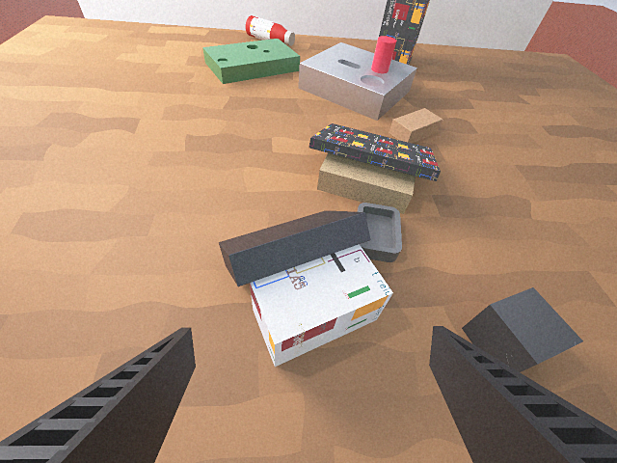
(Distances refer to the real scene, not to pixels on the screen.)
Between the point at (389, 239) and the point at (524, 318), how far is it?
16 cm.
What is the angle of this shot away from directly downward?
40 degrees.
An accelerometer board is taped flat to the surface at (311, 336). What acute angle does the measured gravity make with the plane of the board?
0 degrees.
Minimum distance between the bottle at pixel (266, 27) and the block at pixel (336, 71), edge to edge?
13 cm.
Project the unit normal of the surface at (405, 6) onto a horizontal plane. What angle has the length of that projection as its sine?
90 degrees.
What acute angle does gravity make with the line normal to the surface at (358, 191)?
90 degrees.
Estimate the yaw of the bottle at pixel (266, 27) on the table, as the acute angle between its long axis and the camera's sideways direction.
32 degrees.
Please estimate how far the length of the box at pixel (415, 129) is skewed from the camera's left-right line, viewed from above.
35 degrees.
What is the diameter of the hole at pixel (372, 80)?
5 cm.
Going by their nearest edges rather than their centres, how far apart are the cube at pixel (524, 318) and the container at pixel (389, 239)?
10 cm.
